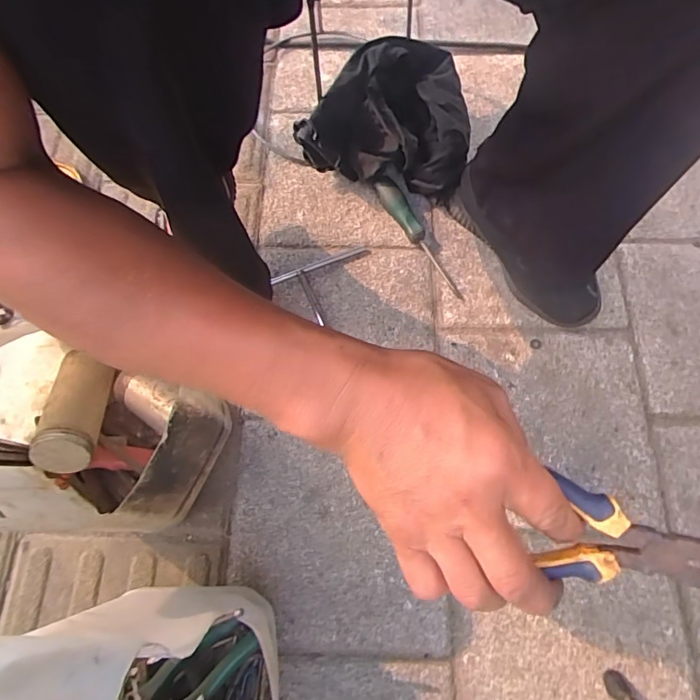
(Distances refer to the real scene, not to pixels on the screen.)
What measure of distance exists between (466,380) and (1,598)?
58.5 cm

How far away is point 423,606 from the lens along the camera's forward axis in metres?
0.528

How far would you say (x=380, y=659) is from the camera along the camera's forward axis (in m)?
0.513

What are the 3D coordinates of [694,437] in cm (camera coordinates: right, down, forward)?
(41.7, 10.6, 58.7)

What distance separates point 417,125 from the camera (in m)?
0.700

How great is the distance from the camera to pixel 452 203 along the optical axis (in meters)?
0.688

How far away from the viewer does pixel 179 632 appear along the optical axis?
378mm

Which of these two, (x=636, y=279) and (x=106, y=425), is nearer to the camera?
(x=106, y=425)

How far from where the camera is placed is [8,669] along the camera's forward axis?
0.228 m

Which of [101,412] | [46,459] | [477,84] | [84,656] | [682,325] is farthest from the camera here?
[477,84]

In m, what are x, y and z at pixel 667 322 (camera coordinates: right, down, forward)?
(0.417, -0.037, 0.637)

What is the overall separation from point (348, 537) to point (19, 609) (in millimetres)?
368

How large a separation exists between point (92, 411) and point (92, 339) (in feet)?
1.024

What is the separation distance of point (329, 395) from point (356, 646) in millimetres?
387

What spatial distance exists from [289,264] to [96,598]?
464mm

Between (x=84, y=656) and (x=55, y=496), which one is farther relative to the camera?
(x=55, y=496)

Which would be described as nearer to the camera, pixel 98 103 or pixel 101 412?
pixel 98 103

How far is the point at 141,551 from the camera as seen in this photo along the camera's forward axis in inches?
22.12

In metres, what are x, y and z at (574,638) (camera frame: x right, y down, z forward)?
(0.240, 0.309, 0.519)

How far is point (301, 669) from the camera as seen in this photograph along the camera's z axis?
510 mm

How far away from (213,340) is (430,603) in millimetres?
423

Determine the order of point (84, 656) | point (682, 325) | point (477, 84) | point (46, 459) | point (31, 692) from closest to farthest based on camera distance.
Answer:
point (31, 692)
point (84, 656)
point (46, 459)
point (682, 325)
point (477, 84)

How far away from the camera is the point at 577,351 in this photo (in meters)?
0.629
